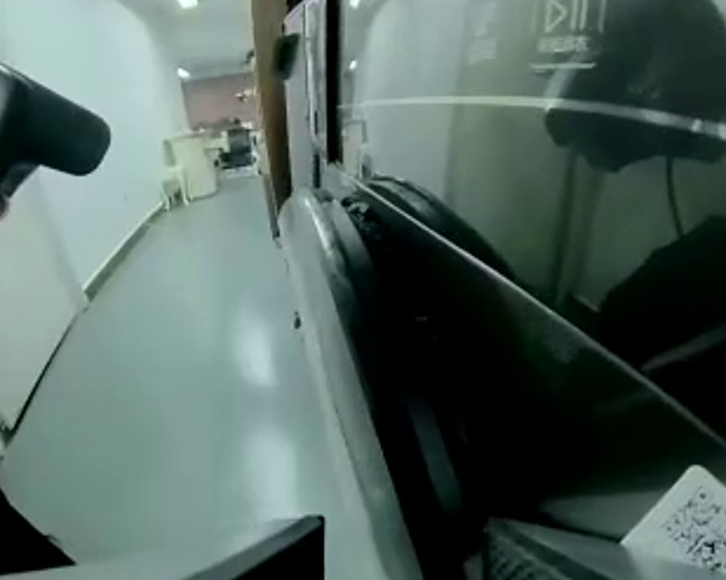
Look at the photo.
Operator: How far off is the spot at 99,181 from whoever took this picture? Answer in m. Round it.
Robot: 2.2 m
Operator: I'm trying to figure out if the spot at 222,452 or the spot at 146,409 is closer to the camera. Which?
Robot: the spot at 222,452
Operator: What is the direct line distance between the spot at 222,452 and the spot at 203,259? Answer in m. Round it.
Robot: 1.6 m
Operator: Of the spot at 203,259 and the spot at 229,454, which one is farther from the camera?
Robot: the spot at 203,259
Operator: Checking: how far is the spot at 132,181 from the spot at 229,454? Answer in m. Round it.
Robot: 2.8 m
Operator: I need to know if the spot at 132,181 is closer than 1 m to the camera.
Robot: no
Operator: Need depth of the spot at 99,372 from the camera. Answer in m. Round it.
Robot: 1.3 m
